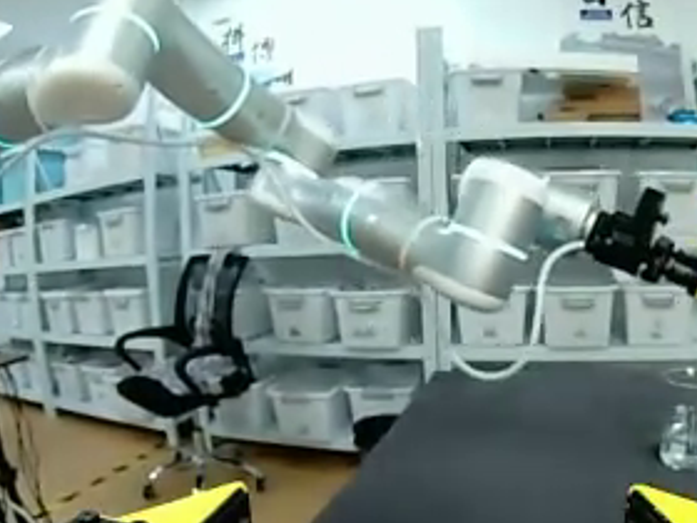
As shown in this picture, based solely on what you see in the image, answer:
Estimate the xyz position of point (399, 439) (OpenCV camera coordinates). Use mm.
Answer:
(50, 186, 528)

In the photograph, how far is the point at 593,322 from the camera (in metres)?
1.719

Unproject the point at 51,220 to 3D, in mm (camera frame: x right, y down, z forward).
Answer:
(-2012, -310, 3123)

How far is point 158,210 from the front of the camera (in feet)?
8.357

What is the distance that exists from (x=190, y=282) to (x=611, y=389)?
1879 millimetres

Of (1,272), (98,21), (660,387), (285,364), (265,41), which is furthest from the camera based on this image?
(1,272)

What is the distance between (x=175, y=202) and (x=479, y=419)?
238.9 centimetres

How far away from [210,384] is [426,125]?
4.087ft

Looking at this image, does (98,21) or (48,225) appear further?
(48,225)

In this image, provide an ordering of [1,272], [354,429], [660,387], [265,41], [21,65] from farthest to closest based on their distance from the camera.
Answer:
[1,272] → [265,41] → [354,429] → [660,387] → [21,65]

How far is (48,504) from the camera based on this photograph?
5.859 ft

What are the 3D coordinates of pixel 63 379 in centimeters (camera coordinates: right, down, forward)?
(-181.4, 67.8, 289.0)

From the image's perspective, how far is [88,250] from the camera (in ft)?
8.991

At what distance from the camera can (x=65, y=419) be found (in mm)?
2903

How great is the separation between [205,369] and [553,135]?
1535 mm

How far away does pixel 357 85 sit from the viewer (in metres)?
2.078

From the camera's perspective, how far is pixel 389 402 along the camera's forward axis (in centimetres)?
208.3

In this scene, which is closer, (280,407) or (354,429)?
(354,429)

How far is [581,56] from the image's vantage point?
1778 millimetres

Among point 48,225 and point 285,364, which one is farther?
point 48,225

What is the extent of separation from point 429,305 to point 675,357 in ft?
3.182

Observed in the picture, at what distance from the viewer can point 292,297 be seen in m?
2.163

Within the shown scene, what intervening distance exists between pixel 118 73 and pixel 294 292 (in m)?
1.682
